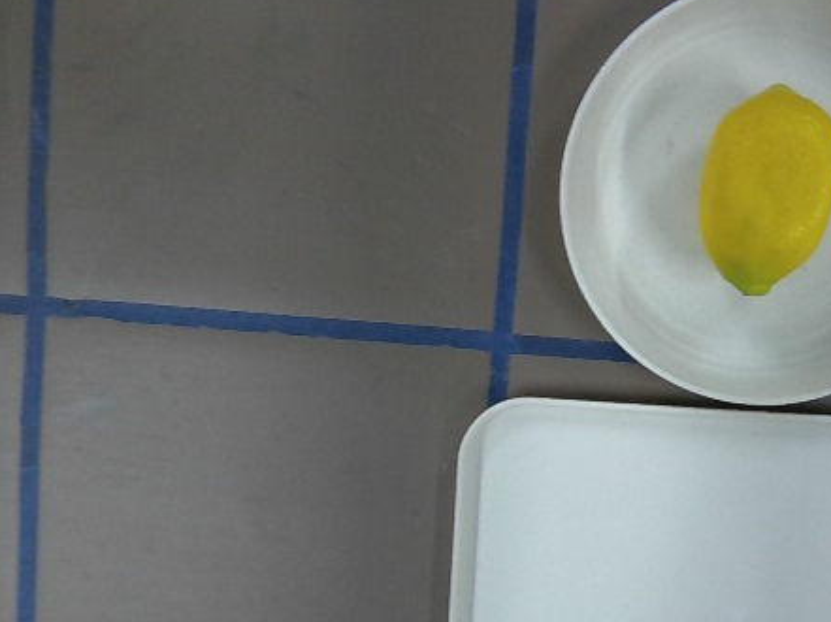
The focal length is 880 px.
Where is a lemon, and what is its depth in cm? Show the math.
Location: (771, 176)
Edges: (742, 291), (792, 92)
Apparent size = sqrt((792 - 742)**2 + (291 - 92)**2) = 205 px
Physical size ~ 8.9 cm
Depth = focal length * physical size / apparent size = 880 * 8.9 / 205 = 38.2 cm
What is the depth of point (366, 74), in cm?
43.5
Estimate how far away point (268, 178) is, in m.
0.440
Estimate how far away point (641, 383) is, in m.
0.447
